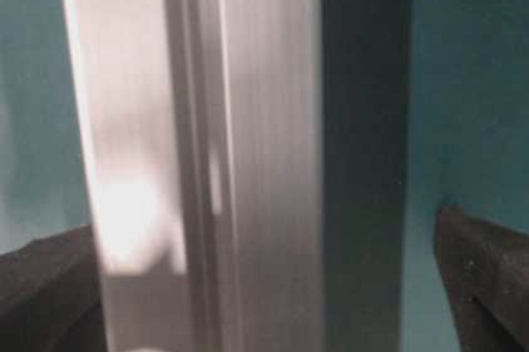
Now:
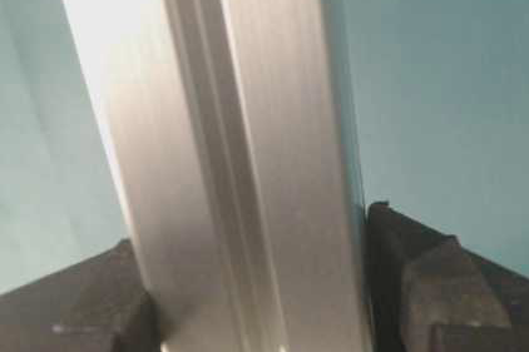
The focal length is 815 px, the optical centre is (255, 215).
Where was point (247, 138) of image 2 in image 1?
moved
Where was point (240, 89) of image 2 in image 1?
moved
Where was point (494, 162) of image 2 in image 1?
out of view
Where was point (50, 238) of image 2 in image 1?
out of view
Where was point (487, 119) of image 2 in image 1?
out of view
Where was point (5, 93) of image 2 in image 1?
out of view
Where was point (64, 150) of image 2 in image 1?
out of view
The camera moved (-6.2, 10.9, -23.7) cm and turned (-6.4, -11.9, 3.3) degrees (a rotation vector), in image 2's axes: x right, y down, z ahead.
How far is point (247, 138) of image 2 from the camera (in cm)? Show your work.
Same point in image 1: it moved, so can't triangulate
Depth by eye ≈ 10.4 cm
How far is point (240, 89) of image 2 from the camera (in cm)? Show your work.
Same point in image 1: it moved, so can't triangulate
Depth by eye ≈ 10.1 cm
